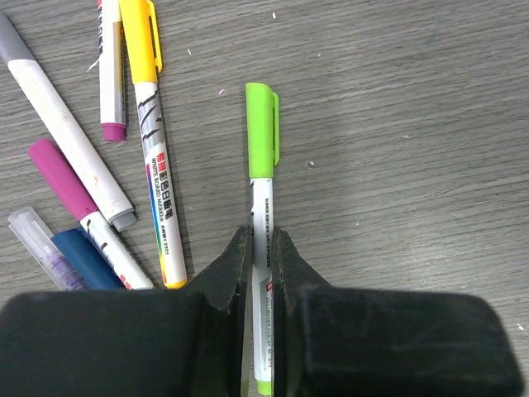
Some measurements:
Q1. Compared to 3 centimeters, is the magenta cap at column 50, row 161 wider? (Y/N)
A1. N

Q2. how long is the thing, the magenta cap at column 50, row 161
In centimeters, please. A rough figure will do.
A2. 4 centimeters

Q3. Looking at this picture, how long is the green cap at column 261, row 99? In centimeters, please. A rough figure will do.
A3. 4 centimeters

